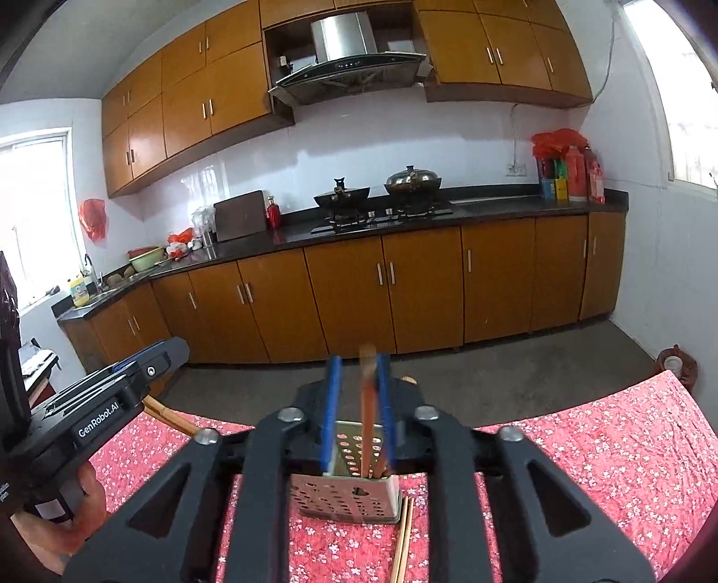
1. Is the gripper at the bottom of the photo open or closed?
Partly open
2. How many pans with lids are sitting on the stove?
Two
3. What's the camera depth reading for the holder @ x=348, y=496 (m)?
Approx. 0.21 meters.
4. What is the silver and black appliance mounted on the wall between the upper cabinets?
A range hood
